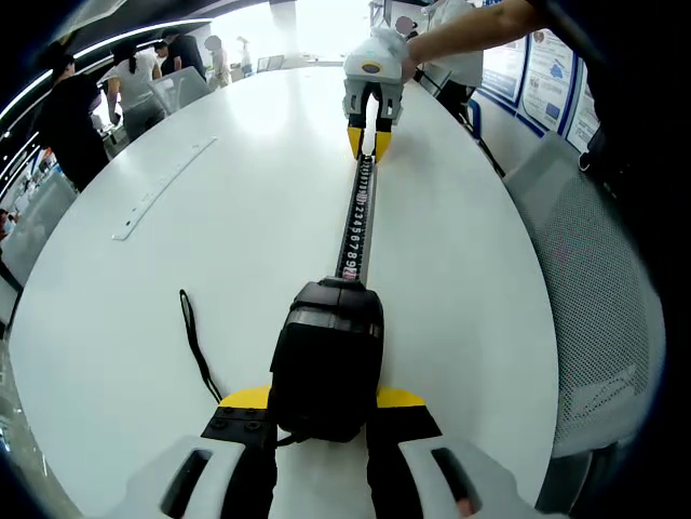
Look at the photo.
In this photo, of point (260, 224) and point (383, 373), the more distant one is point (260, 224).
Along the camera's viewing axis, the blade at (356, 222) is 22.4 cm out.
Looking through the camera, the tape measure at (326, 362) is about 7.9 cm away.
